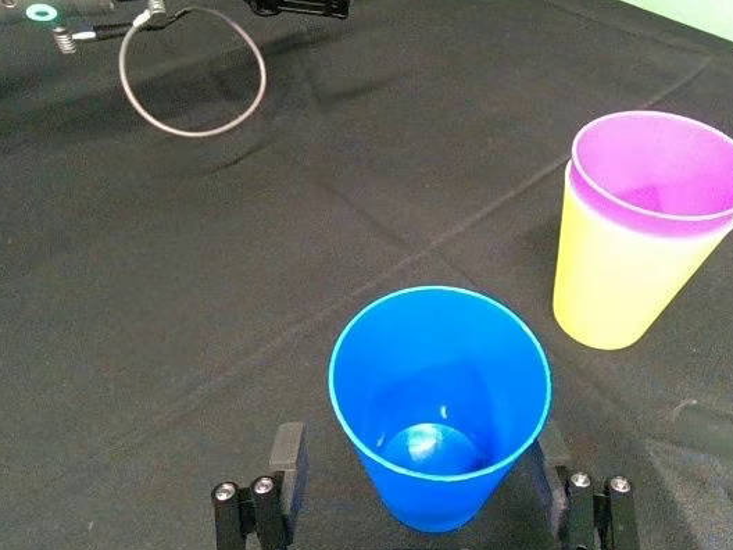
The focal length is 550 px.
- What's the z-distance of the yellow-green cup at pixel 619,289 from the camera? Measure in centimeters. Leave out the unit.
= 21.2
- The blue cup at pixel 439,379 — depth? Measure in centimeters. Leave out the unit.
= 20.7
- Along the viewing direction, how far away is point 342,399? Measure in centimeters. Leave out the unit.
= 16.6
